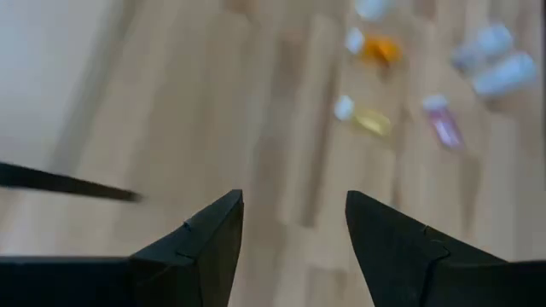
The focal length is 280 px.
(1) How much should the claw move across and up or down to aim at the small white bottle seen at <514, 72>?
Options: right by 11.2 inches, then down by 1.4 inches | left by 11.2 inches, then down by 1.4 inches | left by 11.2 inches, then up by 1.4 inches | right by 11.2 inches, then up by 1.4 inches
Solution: right by 11.2 inches, then up by 1.4 inches
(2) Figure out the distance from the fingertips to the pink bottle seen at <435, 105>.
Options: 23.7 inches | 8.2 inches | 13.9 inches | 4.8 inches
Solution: 13.9 inches
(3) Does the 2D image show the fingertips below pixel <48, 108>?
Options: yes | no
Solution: yes
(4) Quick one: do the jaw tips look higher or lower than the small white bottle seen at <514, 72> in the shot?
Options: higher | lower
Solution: lower
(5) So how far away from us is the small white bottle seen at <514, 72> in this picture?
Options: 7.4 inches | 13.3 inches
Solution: 13.3 inches
